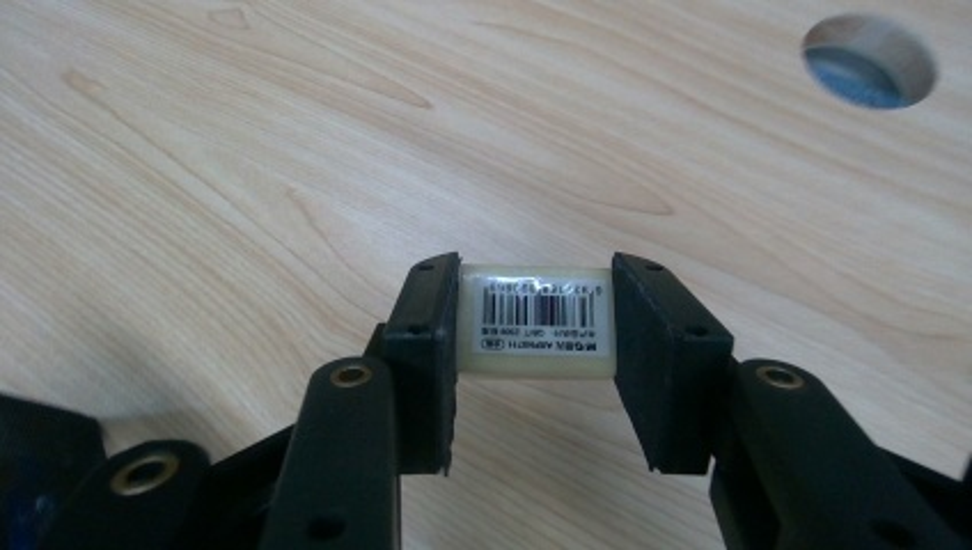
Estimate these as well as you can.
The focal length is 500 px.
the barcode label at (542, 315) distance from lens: 10.3 centimetres
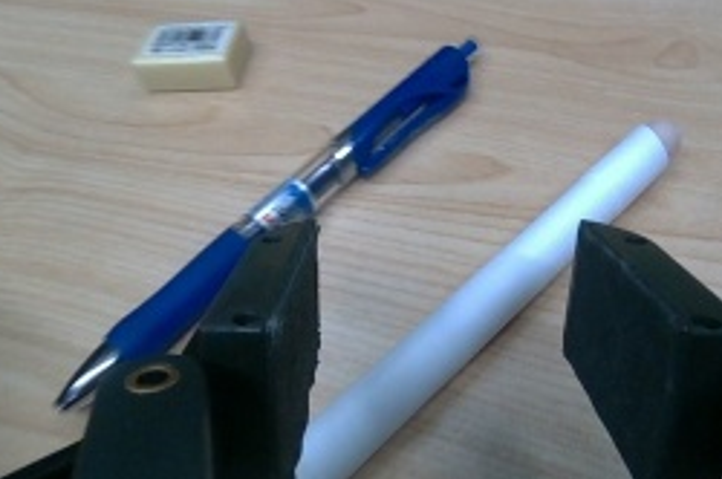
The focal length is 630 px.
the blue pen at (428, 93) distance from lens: 17.7 centimetres
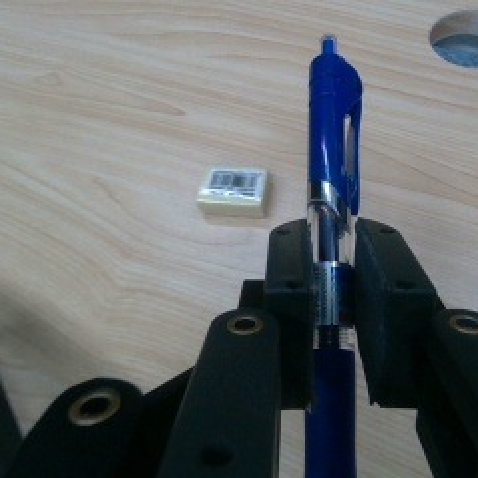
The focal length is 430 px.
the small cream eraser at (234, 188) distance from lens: 20.6 centimetres
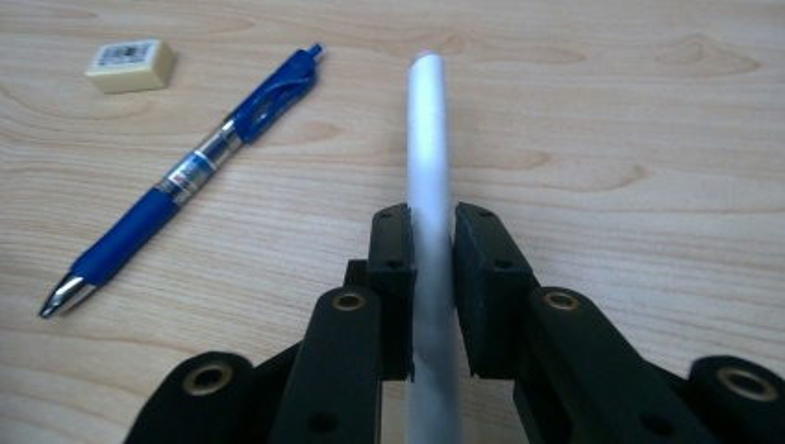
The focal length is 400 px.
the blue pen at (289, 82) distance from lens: 17.2 centimetres
